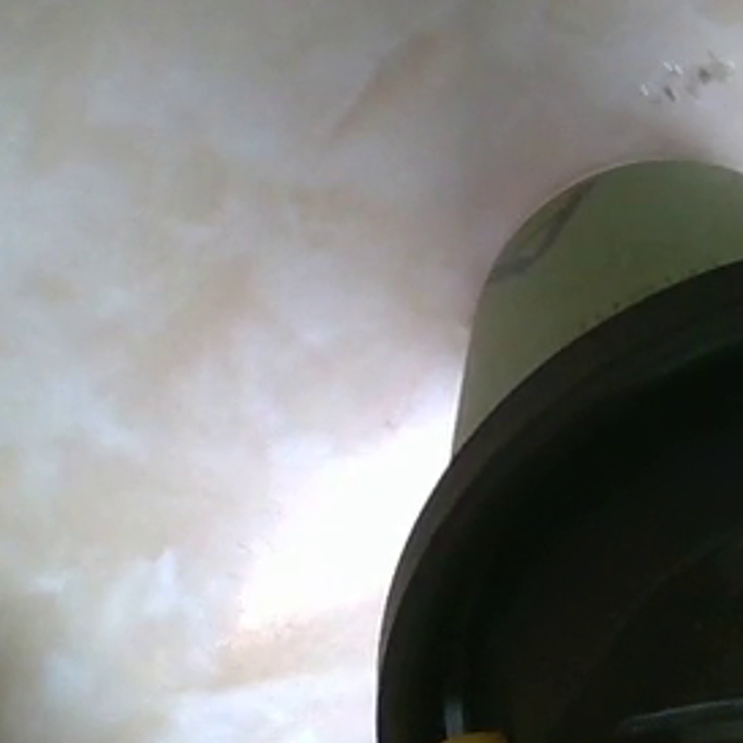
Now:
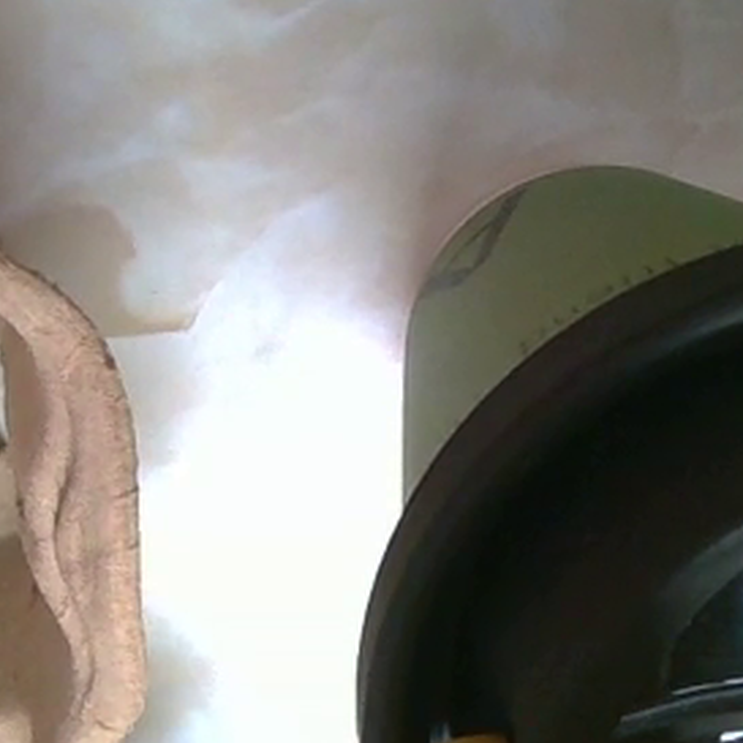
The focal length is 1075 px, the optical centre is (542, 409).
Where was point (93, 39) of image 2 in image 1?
out of view
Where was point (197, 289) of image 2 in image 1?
out of view
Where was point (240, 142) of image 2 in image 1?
out of view
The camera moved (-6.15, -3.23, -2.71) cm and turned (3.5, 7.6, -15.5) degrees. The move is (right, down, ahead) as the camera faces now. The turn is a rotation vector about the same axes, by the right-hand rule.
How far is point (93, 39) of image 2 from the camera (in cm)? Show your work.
Match in image 1: out of view, so can't triangulate
Estimated depth ≈ 16.3 cm
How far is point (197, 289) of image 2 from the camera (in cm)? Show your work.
Match in image 1: out of view, so can't triangulate
Estimated depth ≈ 18.2 cm
